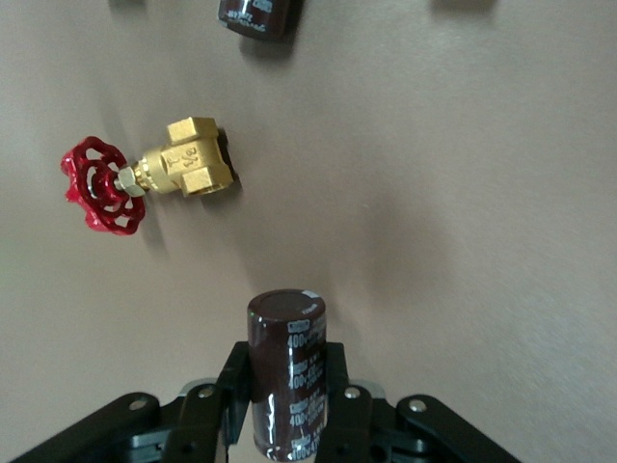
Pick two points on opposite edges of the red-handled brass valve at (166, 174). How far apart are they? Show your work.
Actual size ≈ 7.4 cm
Endpoints: (67, 193), (225, 163)
Apparent size = √((225 − 67)² + (193 − 163)²) = 161 px
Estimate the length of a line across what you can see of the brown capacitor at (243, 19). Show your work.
Actual size ≈ 2.8 cm
Endpoints: (220, 19), (286, 19)
Apparent size = 286 − 220 = 66 px
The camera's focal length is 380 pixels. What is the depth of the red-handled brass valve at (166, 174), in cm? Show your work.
Distance from the camera = focal length × actual size / apparent size = 380 × 7.4 / 161 = 17.5 cm
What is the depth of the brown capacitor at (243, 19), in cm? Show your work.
Distance from the camera = focal length × actual size / apparent size = 380 × 2.8 / 66 = 16.1 cm
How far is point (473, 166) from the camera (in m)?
0.16
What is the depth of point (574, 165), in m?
0.15
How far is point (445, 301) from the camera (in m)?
0.17
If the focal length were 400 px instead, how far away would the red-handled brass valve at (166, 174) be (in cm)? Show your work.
Distance from the camera = focal length × actual size / apparent size = 400 × 7.4 / 161 = 18.4 cm
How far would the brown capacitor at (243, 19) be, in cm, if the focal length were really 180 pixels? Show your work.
Distance from the camera = focal length × actual size / apparent size = 180 × 2.8 / 66 = 7.6 cm
